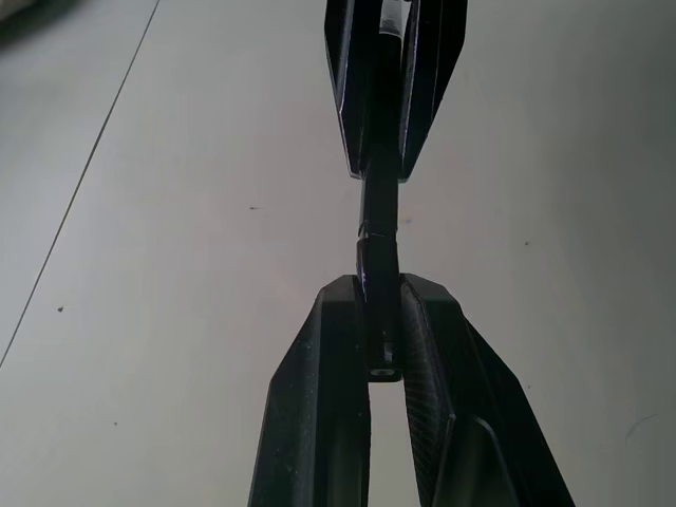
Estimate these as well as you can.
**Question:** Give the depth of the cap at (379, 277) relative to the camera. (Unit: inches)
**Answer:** approximately 4 inches

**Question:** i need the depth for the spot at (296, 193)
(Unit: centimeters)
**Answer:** approximately 21 centimeters

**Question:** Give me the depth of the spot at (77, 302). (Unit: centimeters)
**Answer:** approximately 19 centimeters

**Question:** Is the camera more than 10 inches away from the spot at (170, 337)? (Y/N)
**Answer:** N

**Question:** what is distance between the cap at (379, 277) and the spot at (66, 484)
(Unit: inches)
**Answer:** approximately 6 inches

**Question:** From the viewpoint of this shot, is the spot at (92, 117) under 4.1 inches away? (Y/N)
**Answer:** N

